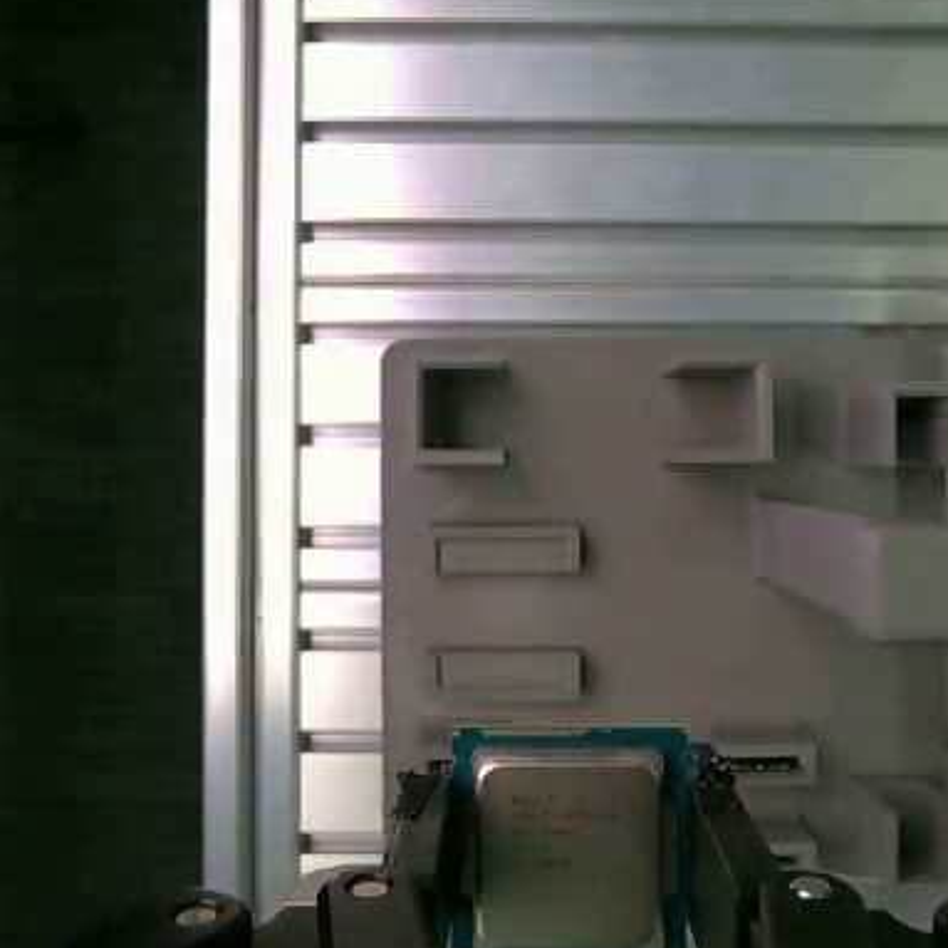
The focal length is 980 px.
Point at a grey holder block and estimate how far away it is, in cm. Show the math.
Pixel: (894, 577)
Edges: (854, 627), (869, 521)
Apparent size = √((869 − 854)² + (627 − 521)²) = 107 px
True size ≈ 2.7 cm
Distance from the camera = focal length × true size ÷ apparent size = 980 × 2.7 ÷ 107 = 24.7 cm
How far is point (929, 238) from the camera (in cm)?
38.9
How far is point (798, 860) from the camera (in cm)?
35.3
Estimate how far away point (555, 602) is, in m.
0.376
